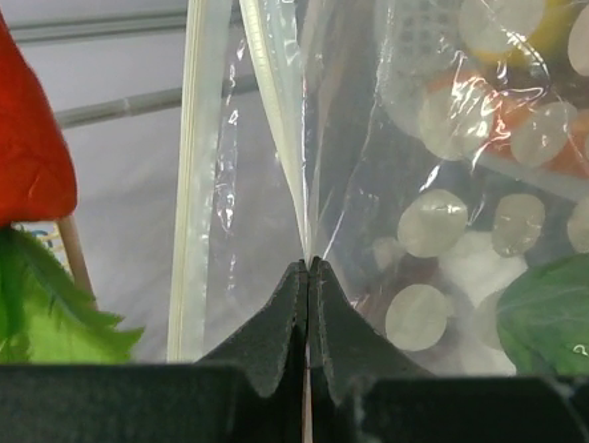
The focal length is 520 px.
### Of the spot at pixel 567,96 and the spot at pixel 291,135, which sits deeper in the scene?
spot at pixel 567,96

### Distance of the spot at pixel 71,323 from the lens? [cm]
15.5

### Farther one, the spot at pixel 532,406 or the spot at pixel 539,129?
spot at pixel 539,129

### What's the depth to the spot at pixel 573,132? [cm]
14.3

### How far does the spot at pixel 505,88 lie from the point of view of this shot? [cm]
14.4

### The spot at pixel 505,88 is how far from the spot at pixel 532,406? [cm]
13.0

